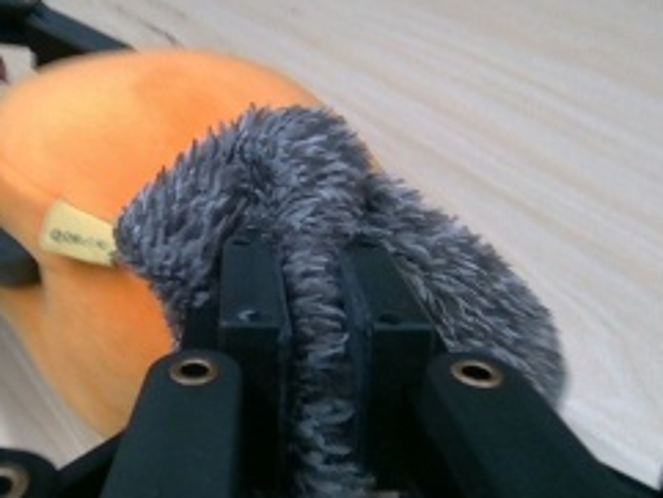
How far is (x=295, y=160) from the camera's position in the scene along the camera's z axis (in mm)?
112

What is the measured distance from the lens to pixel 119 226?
105mm

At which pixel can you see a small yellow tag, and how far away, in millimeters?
(78, 235), 115 millimeters

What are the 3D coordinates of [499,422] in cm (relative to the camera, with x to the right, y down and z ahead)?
(1.6, 1.7, 6.2)

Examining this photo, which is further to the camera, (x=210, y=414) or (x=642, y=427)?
(x=642, y=427)

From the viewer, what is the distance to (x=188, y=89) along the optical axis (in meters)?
0.141

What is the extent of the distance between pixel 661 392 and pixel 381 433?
0.167m

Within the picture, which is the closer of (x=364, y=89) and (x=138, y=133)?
(x=138, y=133)

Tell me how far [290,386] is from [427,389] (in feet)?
0.061

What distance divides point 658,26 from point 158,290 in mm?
372

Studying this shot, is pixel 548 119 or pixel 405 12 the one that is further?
pixel 405 12

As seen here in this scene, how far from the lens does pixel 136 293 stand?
110mm

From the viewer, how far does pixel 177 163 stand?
0.112 metres

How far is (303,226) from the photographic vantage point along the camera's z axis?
9.8cm

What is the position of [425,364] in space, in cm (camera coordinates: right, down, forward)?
(1.1, 1.4, 7.3)

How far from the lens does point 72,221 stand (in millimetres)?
117

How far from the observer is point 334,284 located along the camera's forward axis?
3.59 inches

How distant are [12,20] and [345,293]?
141 millimetres
